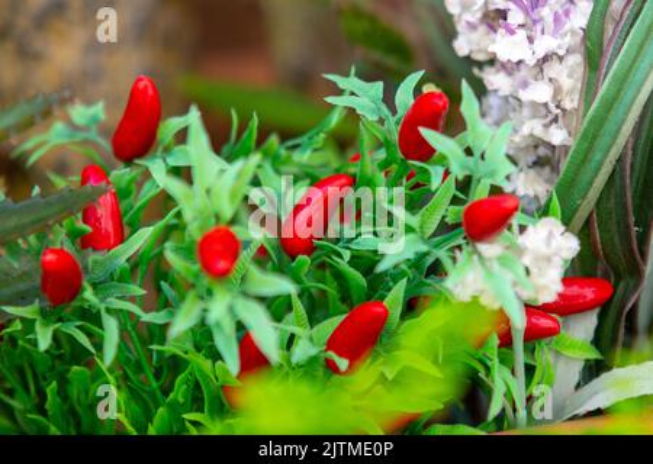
The camera sees the white blossom at pixel (546, 258) at a depth of 501 mm.
The camera sees the green stem at pixel (520, 376) at a depth of 536 mm.
The camera sees the red chili pepper at pixel (138, 122) at a depth of 591 mm.
The camera sees pixel (623, 206) at a depth of 581 mm.
The camera sees pixel (579, 299) at a depth of 559 mm.
